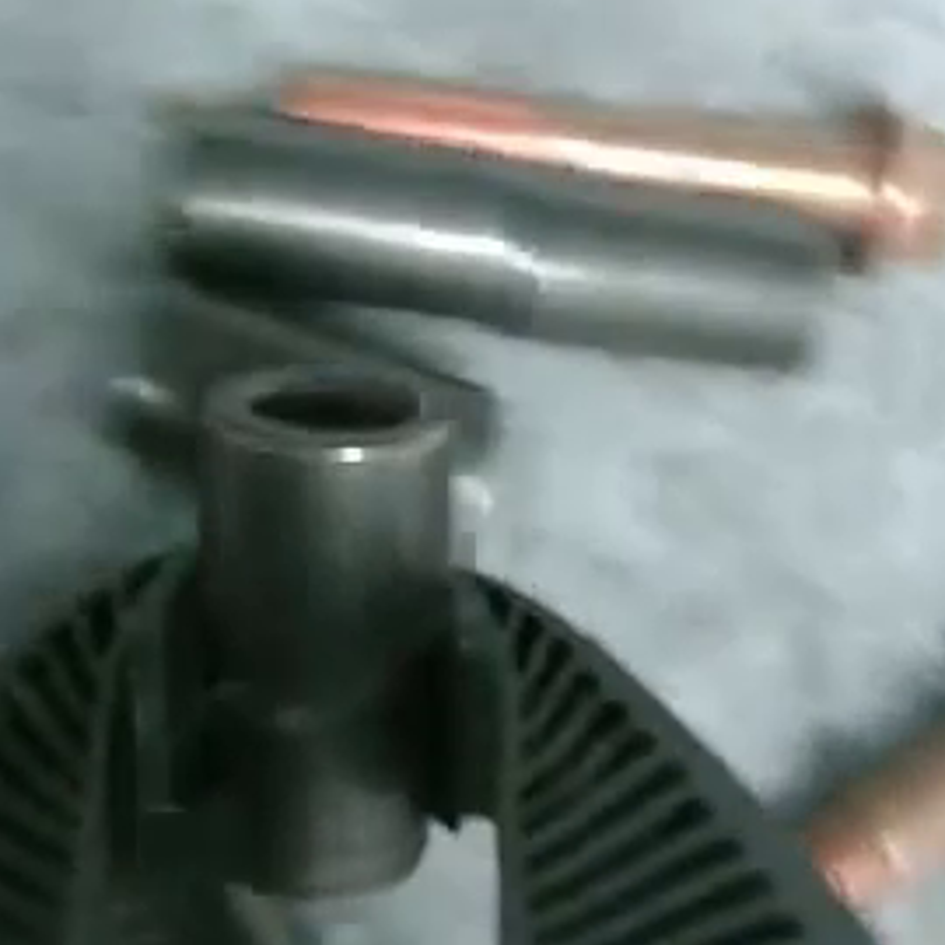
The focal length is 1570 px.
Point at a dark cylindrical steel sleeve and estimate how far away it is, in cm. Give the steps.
Position in the image: (281, 204)
Opposite edges: (172, 184), (819, 304)
Size in pixels = sqrt((819 - 172)^2 + (304 - 184)^2) = 658 px
Actual size: about 6.6 cm
Depth = focal length * actual size / size in pixels = 1570 * 6.6 / 658 = 15.7 cm
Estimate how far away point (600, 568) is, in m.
0.159
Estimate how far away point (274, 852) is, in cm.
11.2
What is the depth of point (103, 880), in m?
0.091
